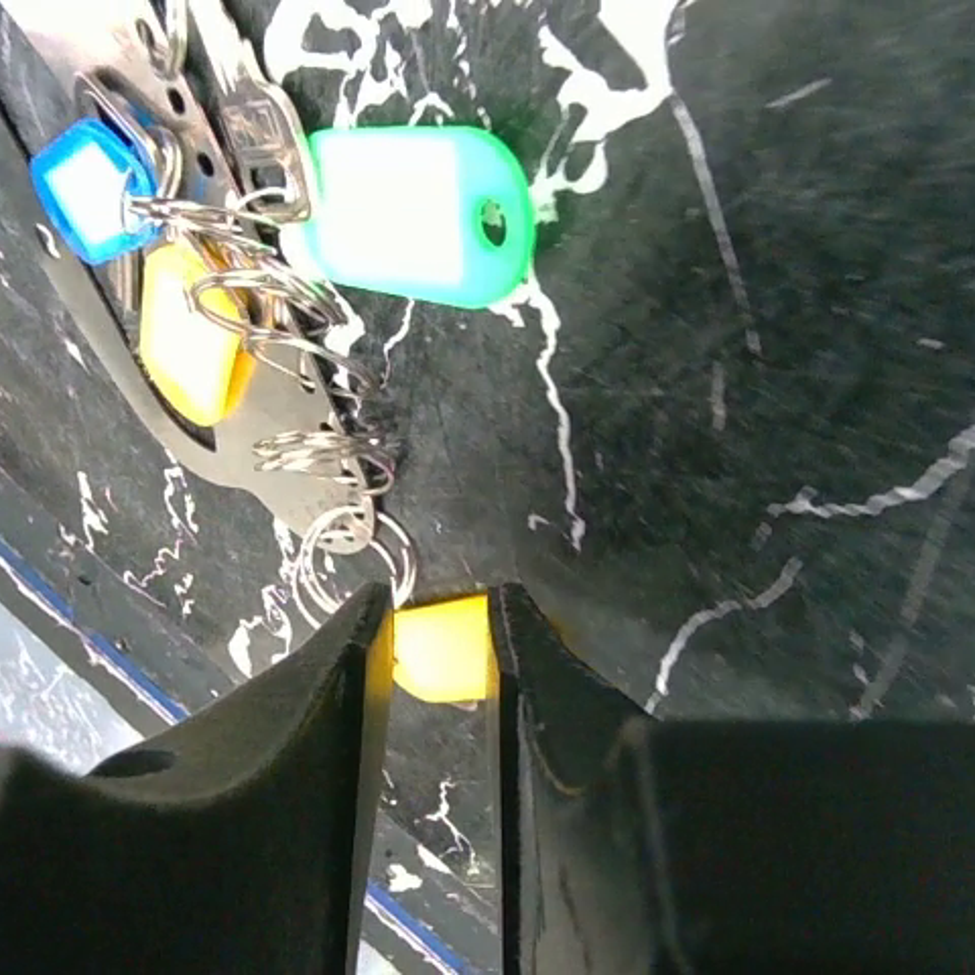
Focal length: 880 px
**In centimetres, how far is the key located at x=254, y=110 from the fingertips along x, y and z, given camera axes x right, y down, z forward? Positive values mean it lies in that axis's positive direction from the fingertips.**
(-2.6, -7.5, -1.8)

